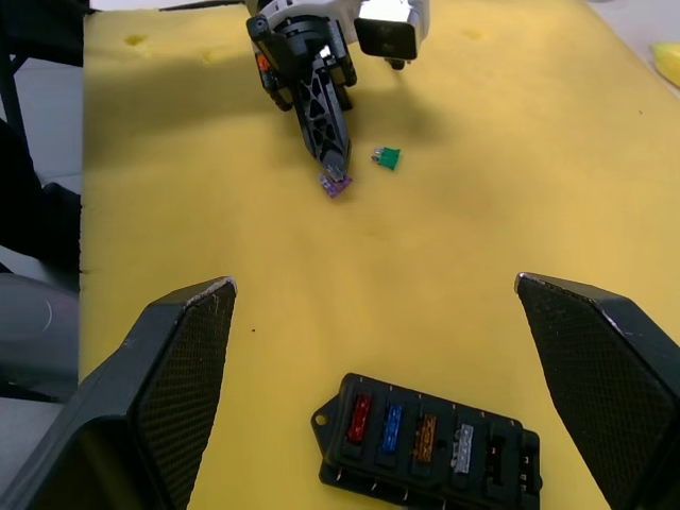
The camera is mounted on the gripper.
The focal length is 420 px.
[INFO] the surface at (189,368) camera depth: 0.073 meters
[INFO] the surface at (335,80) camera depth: 0.284 meters
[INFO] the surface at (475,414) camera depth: 0.184 meters
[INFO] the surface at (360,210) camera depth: 0.268 meters
